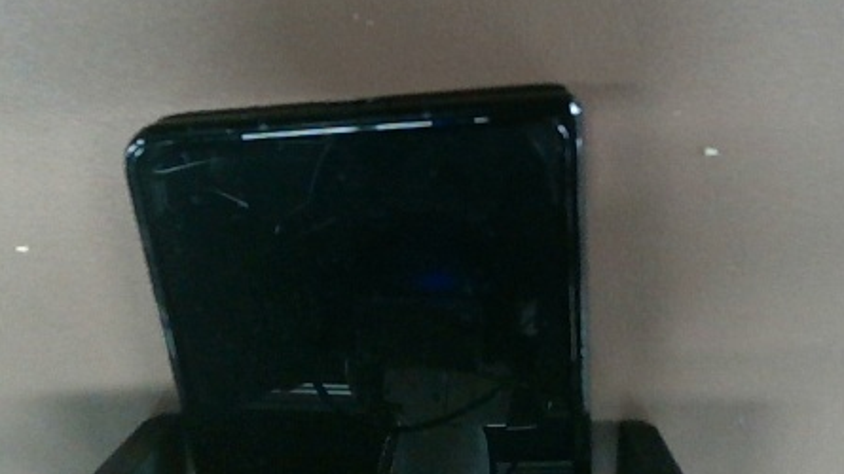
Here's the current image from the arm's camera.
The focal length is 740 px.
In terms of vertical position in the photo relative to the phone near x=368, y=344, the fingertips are further down.
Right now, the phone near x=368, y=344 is 2.1 inches from the gripper tips.
